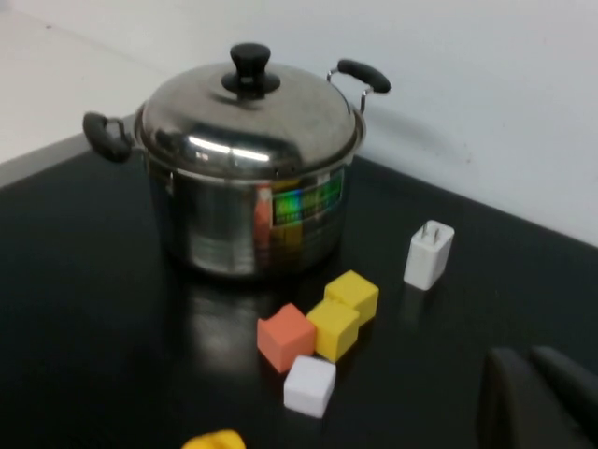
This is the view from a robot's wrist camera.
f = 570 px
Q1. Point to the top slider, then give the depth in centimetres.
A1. I'd need a view that shows the top slider, and this one doesn't.

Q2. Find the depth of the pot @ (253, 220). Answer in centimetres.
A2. Estimated at 50.9 cm.

